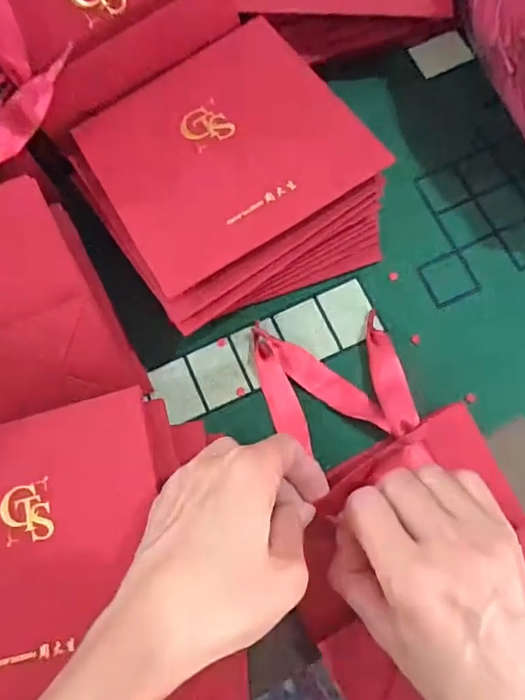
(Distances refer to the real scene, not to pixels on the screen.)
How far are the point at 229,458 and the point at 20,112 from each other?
0.23m

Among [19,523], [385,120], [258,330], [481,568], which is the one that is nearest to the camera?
[481,568]

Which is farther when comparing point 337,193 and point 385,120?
point 385,120

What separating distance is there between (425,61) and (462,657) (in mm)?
369

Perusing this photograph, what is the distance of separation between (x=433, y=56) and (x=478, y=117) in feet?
0.19

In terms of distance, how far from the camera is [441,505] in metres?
0.24

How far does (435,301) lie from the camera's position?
33.9 centimetres

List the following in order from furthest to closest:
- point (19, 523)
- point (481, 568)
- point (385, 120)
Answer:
point (385, 120)
point (19, 523)
point (481, 568)

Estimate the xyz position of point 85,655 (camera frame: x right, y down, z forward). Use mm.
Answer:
(-65, 113, 195)

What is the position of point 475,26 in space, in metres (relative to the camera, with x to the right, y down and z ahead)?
(0.133, -0.202, 0.329)

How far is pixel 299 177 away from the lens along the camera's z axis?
28.5 cm

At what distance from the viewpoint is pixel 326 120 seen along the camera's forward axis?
0.29 m

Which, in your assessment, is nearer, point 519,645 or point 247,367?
point 519,645

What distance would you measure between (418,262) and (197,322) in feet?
0.50

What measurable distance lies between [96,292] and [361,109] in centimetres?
22.6

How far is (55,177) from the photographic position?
1.127ft

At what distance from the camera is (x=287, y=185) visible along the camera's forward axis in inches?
11.22

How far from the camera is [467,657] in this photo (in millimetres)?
213

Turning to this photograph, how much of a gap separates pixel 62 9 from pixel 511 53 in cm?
25.3

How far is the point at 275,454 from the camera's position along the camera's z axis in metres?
0.25

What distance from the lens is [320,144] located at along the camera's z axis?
0.945 ft

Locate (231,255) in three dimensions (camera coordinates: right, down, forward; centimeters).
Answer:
(-1.6, -5.0, 27.8)

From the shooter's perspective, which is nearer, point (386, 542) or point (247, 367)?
point (386, 542)
